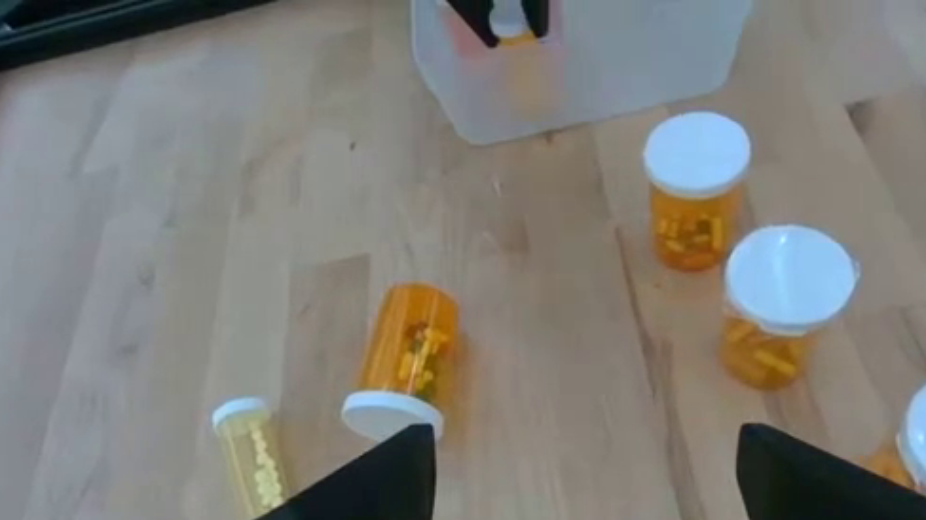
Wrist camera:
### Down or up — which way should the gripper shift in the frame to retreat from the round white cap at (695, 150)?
down

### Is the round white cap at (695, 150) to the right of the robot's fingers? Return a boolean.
true

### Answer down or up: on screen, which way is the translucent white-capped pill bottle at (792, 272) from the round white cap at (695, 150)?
down

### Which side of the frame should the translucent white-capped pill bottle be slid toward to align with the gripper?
left

